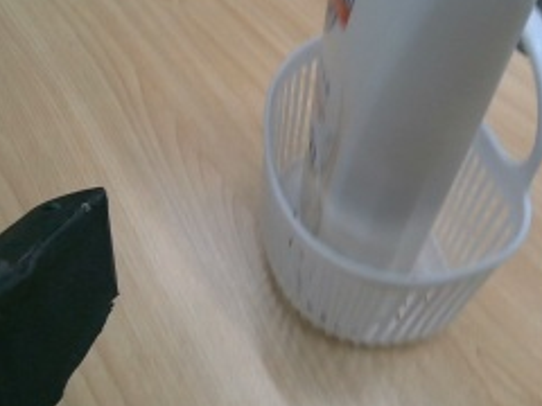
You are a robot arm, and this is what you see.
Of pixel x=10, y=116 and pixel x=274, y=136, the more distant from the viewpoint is pixel x=10, y=116.
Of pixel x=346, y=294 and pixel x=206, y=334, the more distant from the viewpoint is pixel x=206, y=334.
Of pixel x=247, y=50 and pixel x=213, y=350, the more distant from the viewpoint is pixel x=247, y=50.
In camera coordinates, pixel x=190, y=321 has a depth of 24.9 centimetres.
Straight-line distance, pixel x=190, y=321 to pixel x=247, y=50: 21.5 centimetres.
